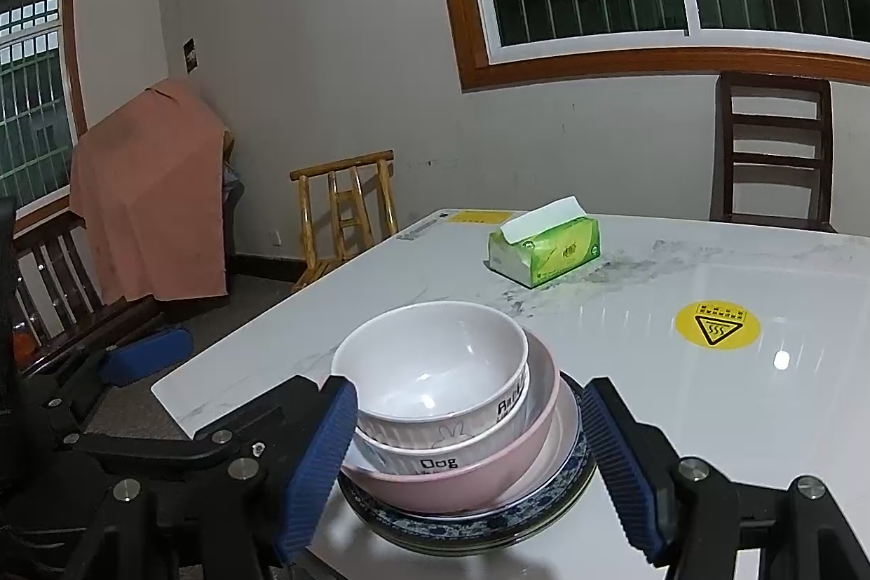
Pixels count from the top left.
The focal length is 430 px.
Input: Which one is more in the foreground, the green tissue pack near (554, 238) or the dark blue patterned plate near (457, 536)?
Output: the dark blue patterned plate
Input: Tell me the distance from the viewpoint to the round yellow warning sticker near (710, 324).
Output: 41.1cm
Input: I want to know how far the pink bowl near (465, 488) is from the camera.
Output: 20.9cm
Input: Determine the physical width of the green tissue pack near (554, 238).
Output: 9.5cm
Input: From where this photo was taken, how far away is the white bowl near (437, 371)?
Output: 29.2cm
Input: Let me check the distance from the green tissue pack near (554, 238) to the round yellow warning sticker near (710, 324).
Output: 23.3cm
